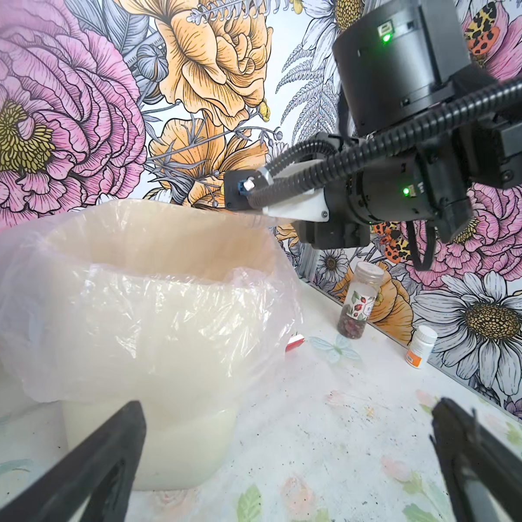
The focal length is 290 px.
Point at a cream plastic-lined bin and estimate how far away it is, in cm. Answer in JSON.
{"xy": [143, 299], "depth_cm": 22.0}
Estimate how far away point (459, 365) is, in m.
0.728
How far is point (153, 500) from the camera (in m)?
0.329
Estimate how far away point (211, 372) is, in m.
0.228
